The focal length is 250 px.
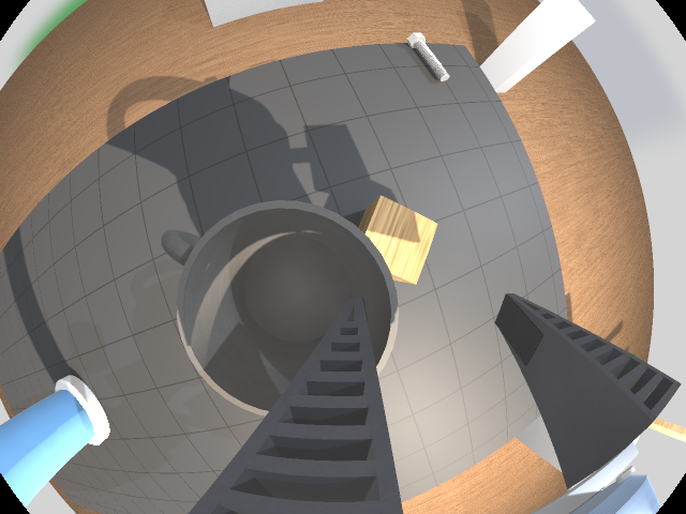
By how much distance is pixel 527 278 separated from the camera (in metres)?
0.219

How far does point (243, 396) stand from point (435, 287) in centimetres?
16.9

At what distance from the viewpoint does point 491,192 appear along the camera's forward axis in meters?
0.214

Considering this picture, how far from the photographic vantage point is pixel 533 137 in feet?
4.067

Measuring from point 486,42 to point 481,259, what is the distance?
7.263 feet

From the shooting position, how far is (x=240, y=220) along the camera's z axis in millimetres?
89

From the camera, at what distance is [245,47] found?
1.005m

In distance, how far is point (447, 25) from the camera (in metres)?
1.191

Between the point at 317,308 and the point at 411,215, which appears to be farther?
the point at 317,308

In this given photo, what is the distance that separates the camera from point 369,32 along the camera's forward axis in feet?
3.615

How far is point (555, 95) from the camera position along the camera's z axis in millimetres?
1330

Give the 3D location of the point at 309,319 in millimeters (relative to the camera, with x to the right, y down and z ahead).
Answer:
(-25, 47, 185)

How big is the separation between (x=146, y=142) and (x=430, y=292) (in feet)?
0.973

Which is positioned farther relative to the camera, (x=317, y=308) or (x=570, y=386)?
(x=317, y=308)

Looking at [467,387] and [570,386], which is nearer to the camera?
[570,386]

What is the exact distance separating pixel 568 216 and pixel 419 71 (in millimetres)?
1855

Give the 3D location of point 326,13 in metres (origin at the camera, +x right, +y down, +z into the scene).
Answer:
(-0.106, -1.556, 1.071)
